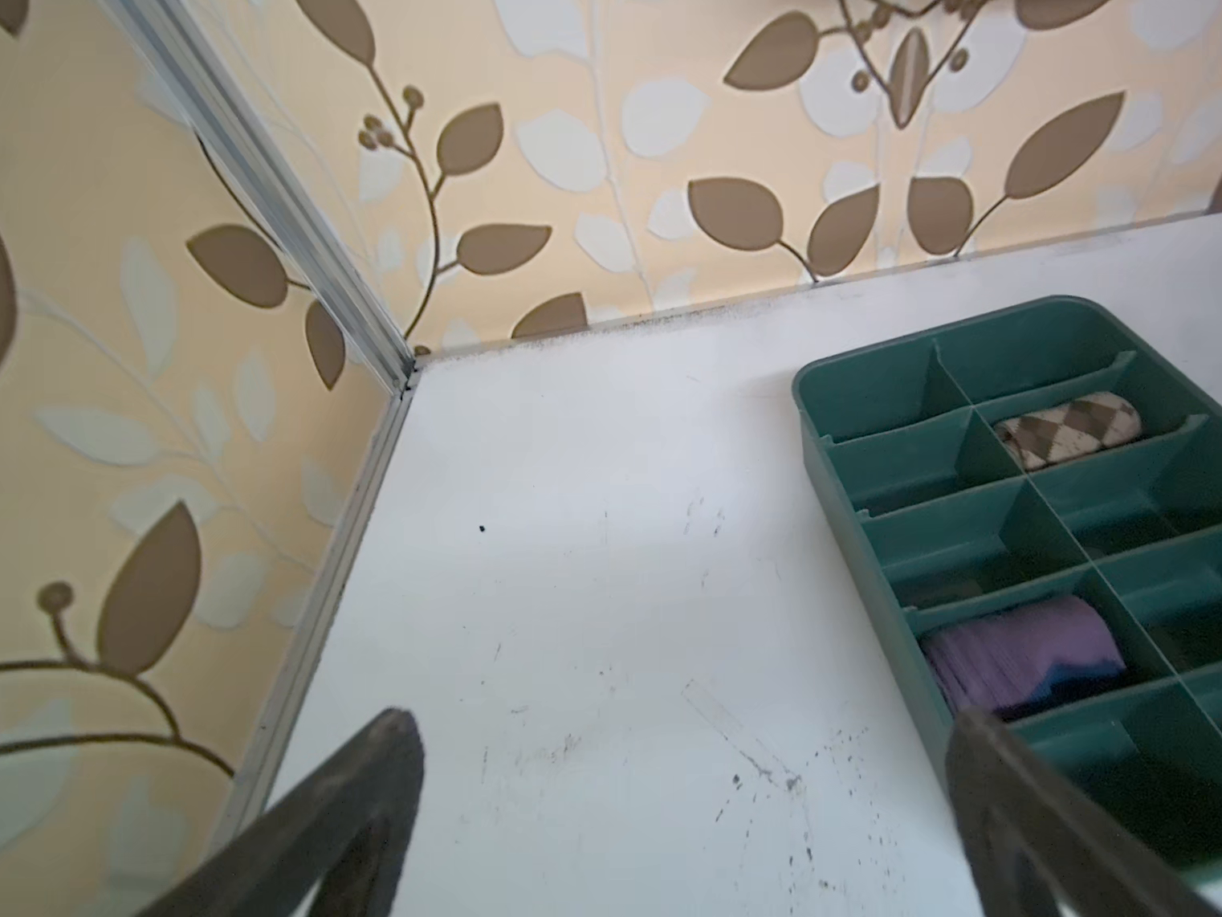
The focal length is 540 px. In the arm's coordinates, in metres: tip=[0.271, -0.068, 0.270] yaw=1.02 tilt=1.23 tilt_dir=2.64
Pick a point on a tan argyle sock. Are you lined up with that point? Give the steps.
Tan argyle sock: at (1070, 436)
Spot straight below the gripper: (745, 905)
Error right in the image: about 0.241 m
Error up in the image: about 0.217 m
Image right, in the arm's axes = (cos(yaw), sin(yaw)) = (cos(1.02), sin(1.02)) = (0.523, 0.852)
Image up, in the arm's axes = (-sin(yaw), cos(yaw)) = (-0.852, 0.523)
Move = error right * image right + error up * image up = 0.241 * (0.523, 0.852) + 0.217 * (-0.852, 0.523) = (-0.059, 0.319) m
New position = tip + move = (0.271, -0.068) + (-0.059, 0.319) = (0.212, 0.251) m
Distance to move = sqrt((-0.059)^2 + 0.319^2) = 0.324 m
Lined up (within 0.02 m)? 0.324 >= 0.02, so no
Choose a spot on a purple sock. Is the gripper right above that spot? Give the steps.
Purple sock: at (1024, 646)
Spot straight below the gripper: (745, 905)
Error right in the image: about 0.157 m
Error up in the image: about 0.089 m
Image right, in the arm's axes = (cos(yaw), sin(yaw)) = (cos(1.02), sin(1.02)) = (0.523, 0.852)
Image up, in the arm's axes = (-sin(yaw), cos(yaw)) = (-0.852, 0.523)
Move = error right * image right + error up * image up = 0.157 * (0.523, 0.852) + 0.089 * (-0.852, 0.523) = (0.006, 0.180) m
New position = tip + move = (0.271, -0.068) + (0.006, 0.180) = (0.277, 0.112) m
Distance to move = sqrt(0.006^2 + 0.180^2) = 0.180 m
Lined up (within 0.02 m)? 0.180 >= 0.02, so no
